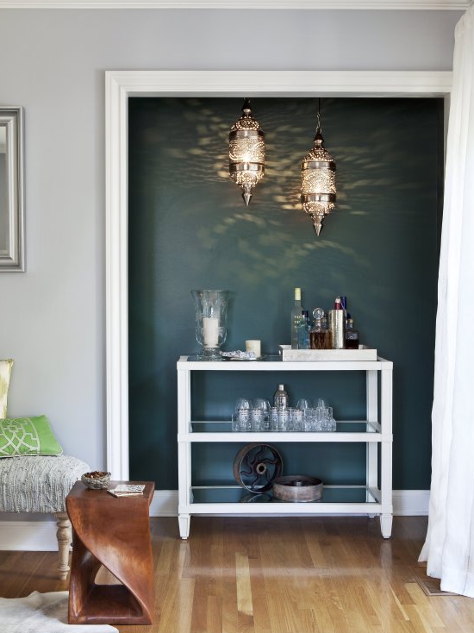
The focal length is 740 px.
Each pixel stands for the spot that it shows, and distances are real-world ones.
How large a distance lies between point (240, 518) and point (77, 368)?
1.27 metres

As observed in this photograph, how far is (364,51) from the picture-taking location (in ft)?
12.3

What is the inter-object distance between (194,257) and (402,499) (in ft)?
5.99

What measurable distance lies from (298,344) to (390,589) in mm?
1376

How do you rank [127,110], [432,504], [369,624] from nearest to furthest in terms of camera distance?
[369,624] < [432,504] < [127,110]

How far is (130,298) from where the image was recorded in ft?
13.9

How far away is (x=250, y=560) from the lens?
11.4ft

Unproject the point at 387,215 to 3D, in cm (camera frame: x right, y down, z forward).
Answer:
(86, -58, 425)

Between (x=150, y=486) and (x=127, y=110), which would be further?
(x=127, y=110)

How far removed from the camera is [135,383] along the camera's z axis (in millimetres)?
4264

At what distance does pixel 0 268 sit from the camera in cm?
367

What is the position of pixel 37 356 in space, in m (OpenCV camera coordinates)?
(-1.00, 0.20, 3.71)

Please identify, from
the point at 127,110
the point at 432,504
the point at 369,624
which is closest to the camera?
the point at 369,624

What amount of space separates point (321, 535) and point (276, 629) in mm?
1188

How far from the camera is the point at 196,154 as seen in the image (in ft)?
13.9

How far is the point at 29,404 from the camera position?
3.70 meters

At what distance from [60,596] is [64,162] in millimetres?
2028

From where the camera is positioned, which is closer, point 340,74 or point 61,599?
point 61,599

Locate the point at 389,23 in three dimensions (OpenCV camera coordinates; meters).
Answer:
(0.76, -1.46, 3.74)

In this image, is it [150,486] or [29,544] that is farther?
[29,544]

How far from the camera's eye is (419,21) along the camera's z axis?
147 inches

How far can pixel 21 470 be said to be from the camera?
3.28 meters

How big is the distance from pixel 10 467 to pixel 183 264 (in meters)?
1.53
